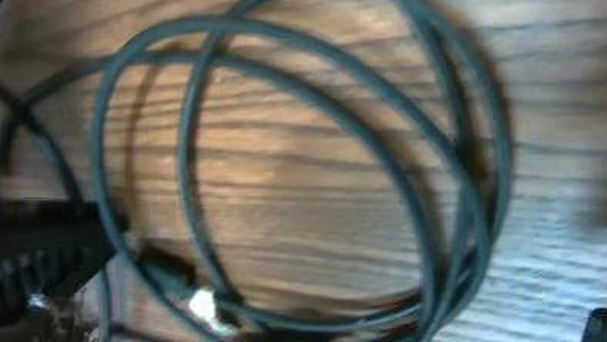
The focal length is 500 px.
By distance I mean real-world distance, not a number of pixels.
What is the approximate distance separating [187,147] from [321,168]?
4.7 cm

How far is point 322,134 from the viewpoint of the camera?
13.6cm

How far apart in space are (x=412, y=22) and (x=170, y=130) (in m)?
0.088

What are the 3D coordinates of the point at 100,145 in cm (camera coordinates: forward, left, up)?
(17.1, 6.7, 0.9)

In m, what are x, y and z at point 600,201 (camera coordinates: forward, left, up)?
(0.106, -0.066, -0.007)

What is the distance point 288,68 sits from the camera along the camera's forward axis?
0.134m

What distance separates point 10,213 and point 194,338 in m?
0.080

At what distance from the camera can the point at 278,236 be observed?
0.158 meters

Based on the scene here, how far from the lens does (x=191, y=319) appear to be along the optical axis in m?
0.194

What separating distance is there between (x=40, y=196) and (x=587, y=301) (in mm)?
205

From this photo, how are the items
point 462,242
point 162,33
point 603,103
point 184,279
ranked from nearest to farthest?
point 603,103
point 462,242
point 162,33
point 184,279

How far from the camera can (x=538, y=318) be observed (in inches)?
4.90

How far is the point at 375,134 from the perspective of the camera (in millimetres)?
128

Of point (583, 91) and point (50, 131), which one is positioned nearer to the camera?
point (583, 91)

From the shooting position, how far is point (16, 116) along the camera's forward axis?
0.657ft

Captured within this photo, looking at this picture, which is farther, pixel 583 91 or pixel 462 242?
pixel 462 242

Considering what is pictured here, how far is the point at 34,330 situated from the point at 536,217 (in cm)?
10.4

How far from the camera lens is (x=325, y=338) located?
0.164 m

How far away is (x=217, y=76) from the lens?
0.147 m

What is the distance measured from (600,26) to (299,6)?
69 millimetres

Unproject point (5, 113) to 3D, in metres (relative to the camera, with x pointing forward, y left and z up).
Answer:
(0.207, 0.119, 0.023)

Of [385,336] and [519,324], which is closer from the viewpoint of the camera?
[519,324]

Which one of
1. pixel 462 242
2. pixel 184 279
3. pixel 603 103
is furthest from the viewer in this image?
pixel 184 279
